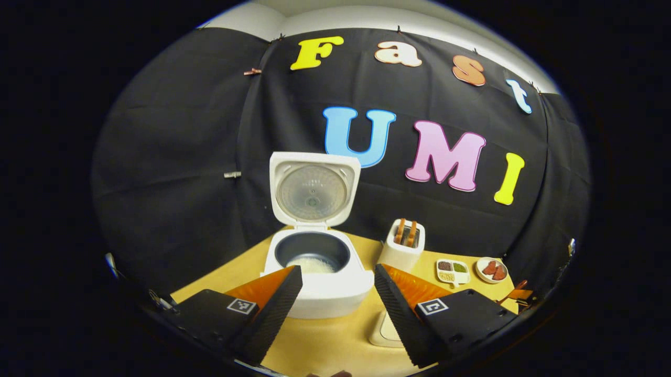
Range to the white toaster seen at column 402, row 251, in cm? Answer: 43.6 centimeters
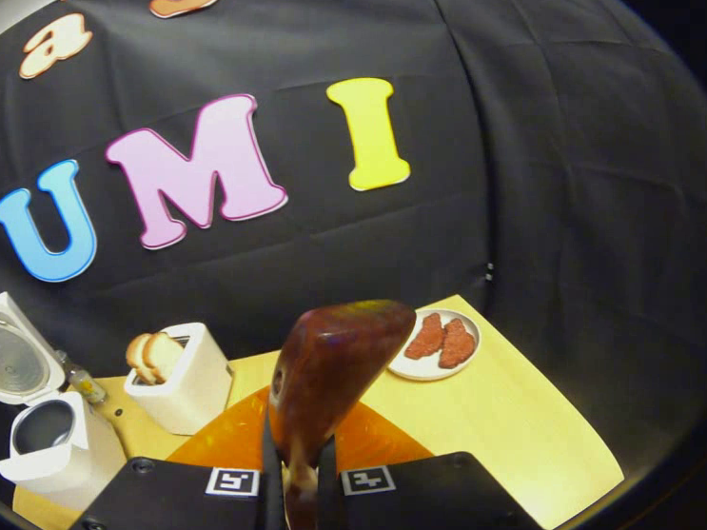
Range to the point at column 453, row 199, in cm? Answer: 81.8 centimeters
